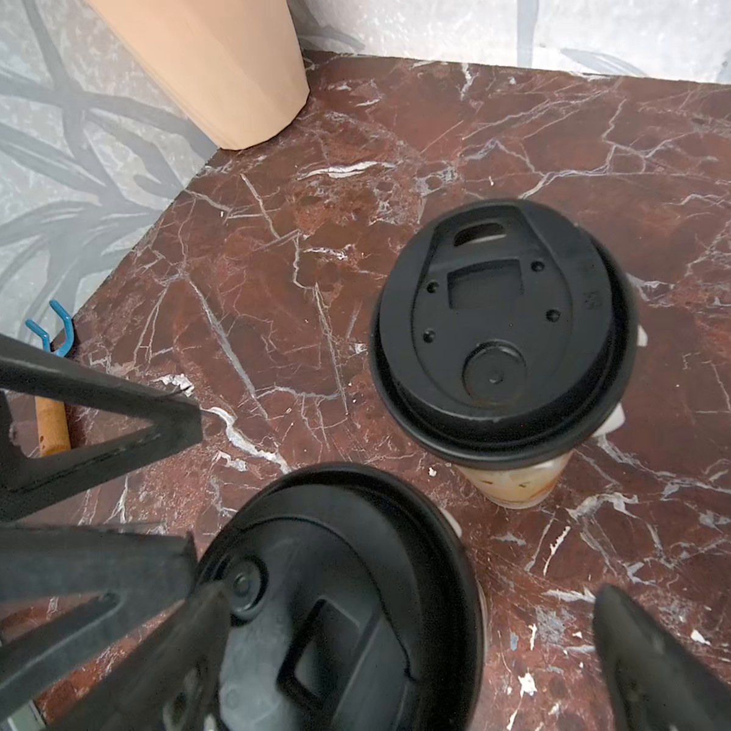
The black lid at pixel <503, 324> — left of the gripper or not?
no
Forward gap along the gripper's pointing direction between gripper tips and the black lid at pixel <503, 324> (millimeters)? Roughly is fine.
approximately 57 mm
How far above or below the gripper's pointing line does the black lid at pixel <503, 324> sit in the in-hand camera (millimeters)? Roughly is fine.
up 42 mm
